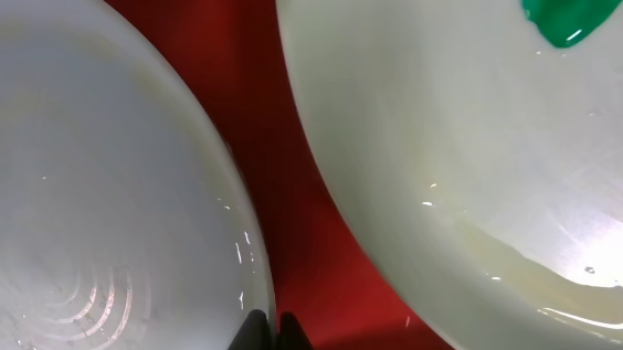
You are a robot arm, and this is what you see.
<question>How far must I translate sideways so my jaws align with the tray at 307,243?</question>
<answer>1.1 cm to the right</answer>
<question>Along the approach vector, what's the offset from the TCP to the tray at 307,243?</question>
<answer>1.6 cm</answer>
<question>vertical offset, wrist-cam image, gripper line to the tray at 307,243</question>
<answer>1.7 cm up</answer>
